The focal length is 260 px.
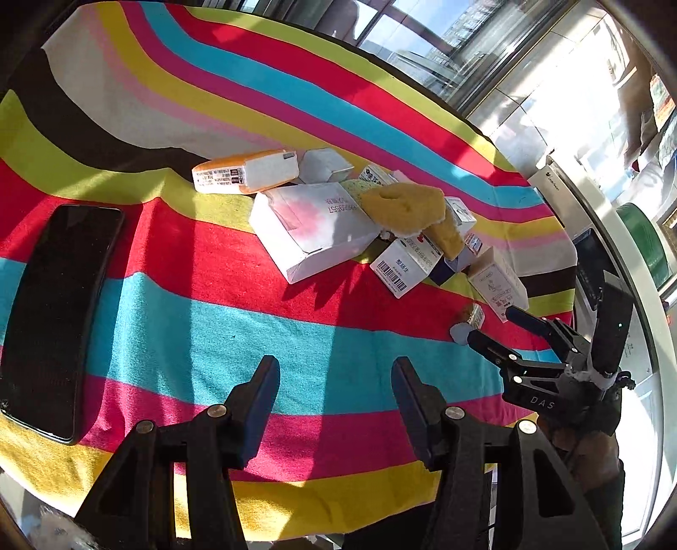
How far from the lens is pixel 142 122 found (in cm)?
18.2

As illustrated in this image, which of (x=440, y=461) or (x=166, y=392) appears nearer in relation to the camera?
(x=440, y=461)

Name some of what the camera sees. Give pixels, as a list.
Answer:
- black phone (55,313)

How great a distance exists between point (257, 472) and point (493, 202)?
642 millimetres

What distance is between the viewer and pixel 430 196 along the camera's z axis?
0.686ft

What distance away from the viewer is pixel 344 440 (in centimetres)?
15.1

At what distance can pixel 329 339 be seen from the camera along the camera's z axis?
0.609ft

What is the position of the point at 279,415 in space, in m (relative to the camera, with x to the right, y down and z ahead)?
(-0.034, 0.076, 0.142)

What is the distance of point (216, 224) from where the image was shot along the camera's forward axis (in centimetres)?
18.7

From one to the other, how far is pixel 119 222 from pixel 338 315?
18.7 cm

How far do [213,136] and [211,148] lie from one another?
0.090 ft

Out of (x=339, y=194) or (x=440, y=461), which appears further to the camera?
(x=339, y=194)

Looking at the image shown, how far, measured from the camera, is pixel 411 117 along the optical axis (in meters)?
0.416

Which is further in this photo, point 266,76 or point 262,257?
point 266,76

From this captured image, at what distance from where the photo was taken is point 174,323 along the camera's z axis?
138 millimetres

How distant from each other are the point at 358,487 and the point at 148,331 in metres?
0.166

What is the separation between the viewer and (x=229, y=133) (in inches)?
10.02

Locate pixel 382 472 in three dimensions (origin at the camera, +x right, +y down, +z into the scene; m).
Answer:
(0.034, 0.129, 0.149)
